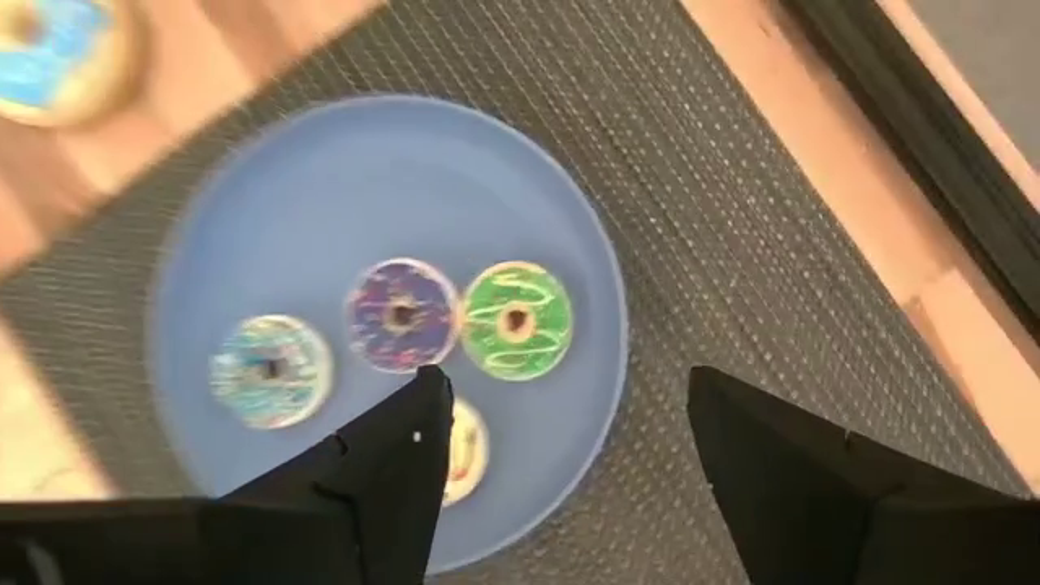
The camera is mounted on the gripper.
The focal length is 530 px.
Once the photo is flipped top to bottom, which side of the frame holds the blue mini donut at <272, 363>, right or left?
left
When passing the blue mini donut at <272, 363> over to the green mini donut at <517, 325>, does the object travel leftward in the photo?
no
